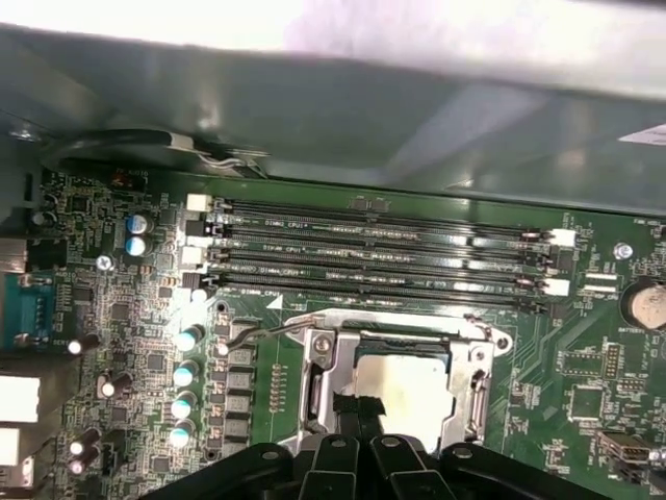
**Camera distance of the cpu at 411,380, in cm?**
I'd estimate 17.9 centimeters.

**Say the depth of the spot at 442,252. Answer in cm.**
That's 18.2 centimeters.

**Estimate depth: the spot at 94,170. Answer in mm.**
Depth: 163 millimeters.

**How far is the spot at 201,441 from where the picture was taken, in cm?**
It's about 18.3 centimeters away.

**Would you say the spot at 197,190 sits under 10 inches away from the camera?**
Yep

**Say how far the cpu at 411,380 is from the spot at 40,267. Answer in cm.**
approx 15.8 centimeters

